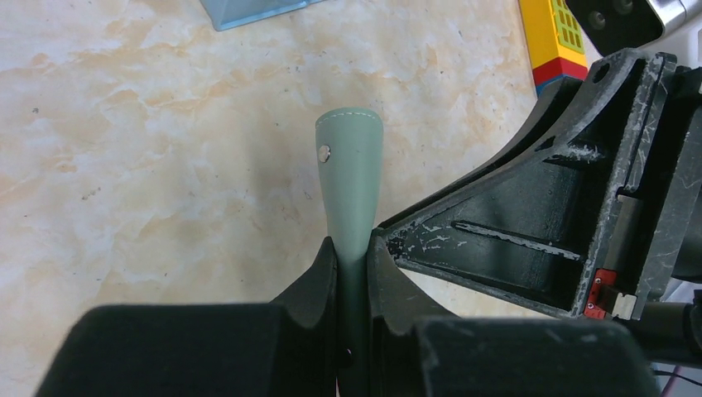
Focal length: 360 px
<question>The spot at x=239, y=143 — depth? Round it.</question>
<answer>21 cm</answer>
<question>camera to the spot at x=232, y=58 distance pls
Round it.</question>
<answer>22 cm</answer>
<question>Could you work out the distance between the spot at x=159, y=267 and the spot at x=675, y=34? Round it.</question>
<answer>25 cm</answer>
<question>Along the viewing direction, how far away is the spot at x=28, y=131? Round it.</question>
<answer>16 cm</answer>
